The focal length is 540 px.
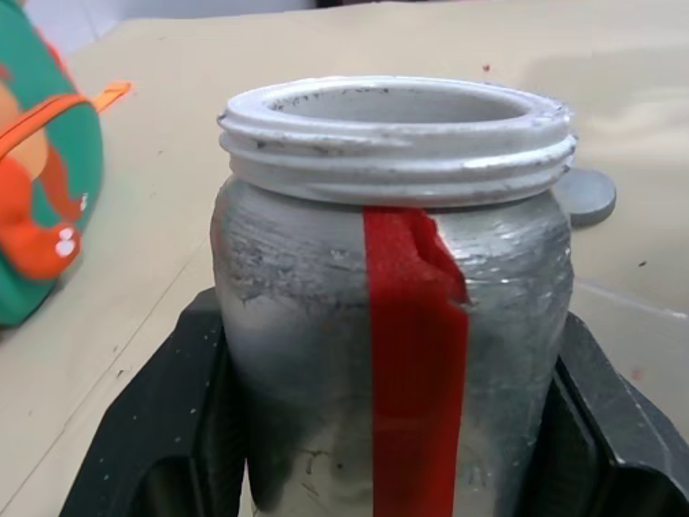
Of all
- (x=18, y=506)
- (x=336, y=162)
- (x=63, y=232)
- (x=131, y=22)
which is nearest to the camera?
(x=336, y=162)

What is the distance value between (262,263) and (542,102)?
4.3 centimetres

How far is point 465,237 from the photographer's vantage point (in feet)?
0.186

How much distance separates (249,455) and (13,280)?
0.880 ft

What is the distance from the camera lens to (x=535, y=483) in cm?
7.0

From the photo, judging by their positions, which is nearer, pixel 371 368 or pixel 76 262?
pixel 371 368

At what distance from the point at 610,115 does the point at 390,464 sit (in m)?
0.384

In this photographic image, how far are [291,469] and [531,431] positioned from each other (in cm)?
3.0

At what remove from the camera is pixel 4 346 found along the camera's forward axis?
0.301 m

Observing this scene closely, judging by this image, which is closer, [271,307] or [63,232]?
[271,307]

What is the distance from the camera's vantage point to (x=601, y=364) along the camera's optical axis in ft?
0.226

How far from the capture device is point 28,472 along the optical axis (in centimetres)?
23.5

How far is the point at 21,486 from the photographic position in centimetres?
23.1

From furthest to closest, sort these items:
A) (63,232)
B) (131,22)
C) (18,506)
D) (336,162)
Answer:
(131,22)
(63,232)
(18,506)
(336,162)

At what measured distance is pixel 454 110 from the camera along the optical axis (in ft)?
0.257

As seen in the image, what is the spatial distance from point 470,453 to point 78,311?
1.002 ft

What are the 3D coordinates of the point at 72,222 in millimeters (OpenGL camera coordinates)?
(-162, 21, -314)

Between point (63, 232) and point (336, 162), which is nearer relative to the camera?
point (336, 162)

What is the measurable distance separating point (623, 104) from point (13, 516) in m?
0.438

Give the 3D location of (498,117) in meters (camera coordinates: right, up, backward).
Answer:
(0.021, 0.019, -0.075)

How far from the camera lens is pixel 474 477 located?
2.50 inches

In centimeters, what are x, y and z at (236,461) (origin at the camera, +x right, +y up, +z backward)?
(-1.5, -2.7, -7.2)

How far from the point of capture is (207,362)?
6.8 centimetres
